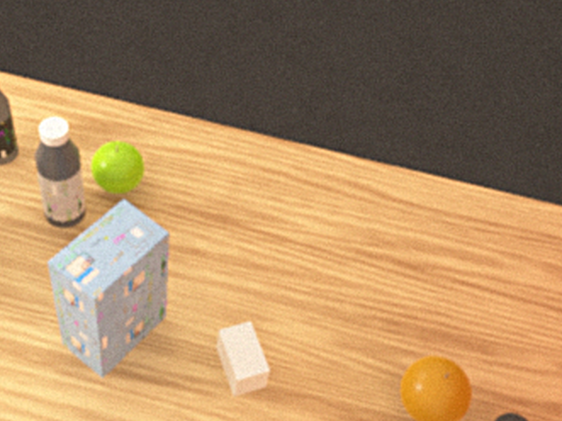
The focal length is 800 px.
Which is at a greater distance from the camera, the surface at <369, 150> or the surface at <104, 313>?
The surface at <369, 150>
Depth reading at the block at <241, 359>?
85.2 centimeters
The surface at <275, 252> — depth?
98.8 centimeters
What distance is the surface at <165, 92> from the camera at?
216.8 centimeters
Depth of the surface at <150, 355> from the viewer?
88.5 centimeters
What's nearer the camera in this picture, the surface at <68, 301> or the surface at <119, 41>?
The surface at <68, 301>
